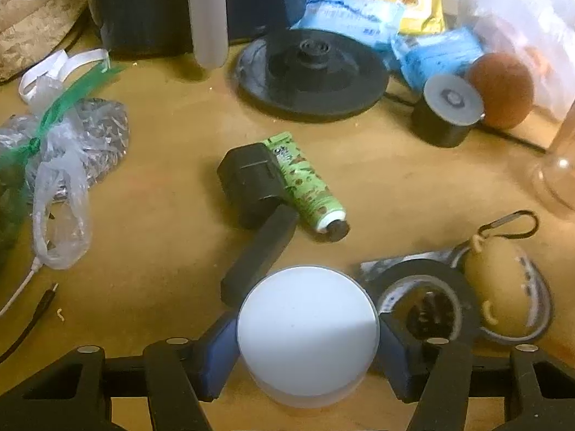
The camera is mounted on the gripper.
Query: To swap the black tape roll located at (421, 301) and the white bottle located at (306, 329), which way should someone at the camera slide the white bottle located at (306, 329), right or left?
Result: right
Query: If the black tape roll located at (421, 301) had to be moved to sit on the centre marker, should it go right or left?
Result: left
Query: First claim: the white bottle located at (306, 329) is not nearer the camera than the green tube located at (306, 181). Second claim: the green tube located at (306, 181) is not nearer the camera than the white bottle located at (306, 329). Which is mistaken, the first claim or the second claim?
Result: the first claim
